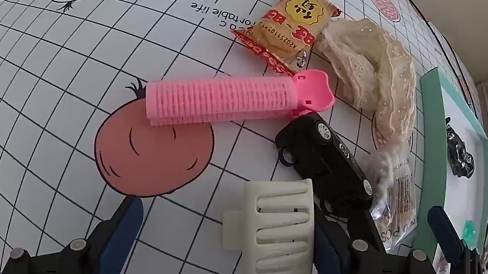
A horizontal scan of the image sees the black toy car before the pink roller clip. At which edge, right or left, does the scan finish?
left
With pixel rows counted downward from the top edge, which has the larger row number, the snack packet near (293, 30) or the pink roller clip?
the pink roller clip
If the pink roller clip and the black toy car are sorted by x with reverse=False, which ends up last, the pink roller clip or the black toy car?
the black toy car
